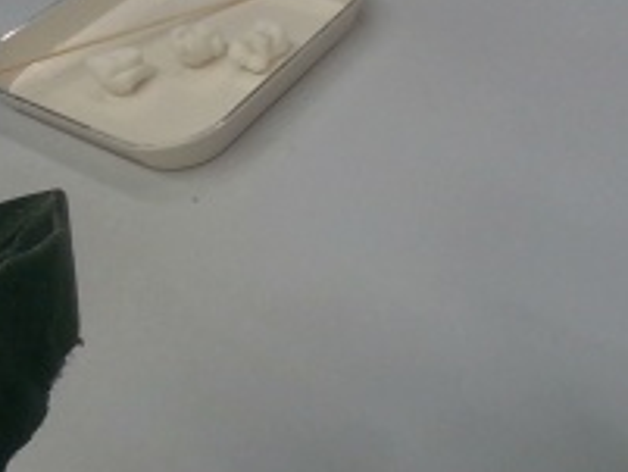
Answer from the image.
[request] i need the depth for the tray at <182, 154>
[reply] 26.1 cm
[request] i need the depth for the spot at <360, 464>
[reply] 18.3 cm
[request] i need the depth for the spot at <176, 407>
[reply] 20.3 cm
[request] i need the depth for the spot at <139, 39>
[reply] 34.3 cm
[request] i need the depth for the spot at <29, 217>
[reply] 7.8 cm
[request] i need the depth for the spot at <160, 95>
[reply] 30.5 cm
